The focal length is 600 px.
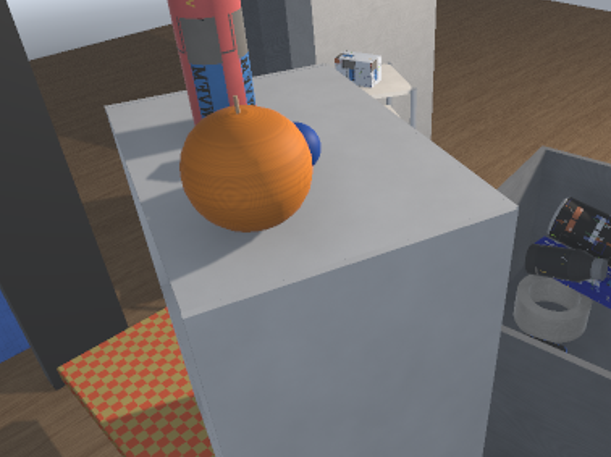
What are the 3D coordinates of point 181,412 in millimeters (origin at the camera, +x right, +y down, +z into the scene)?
(-164, 248, 812)

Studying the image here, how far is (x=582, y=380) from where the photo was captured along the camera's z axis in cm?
53.4

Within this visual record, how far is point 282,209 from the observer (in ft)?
1.167

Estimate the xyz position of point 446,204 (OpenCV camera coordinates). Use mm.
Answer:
(95, -16, 393)

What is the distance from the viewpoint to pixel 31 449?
172.2cm

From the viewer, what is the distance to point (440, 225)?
37.3 cm

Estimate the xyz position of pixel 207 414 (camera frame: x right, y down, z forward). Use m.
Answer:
(-0.085, 0.165, 0.534)

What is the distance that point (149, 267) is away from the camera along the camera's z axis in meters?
2.374

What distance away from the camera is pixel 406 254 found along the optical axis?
1.187 feet

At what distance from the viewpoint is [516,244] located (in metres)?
0.916

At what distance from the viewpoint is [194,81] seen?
0.479 m

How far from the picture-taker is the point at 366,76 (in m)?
1.792
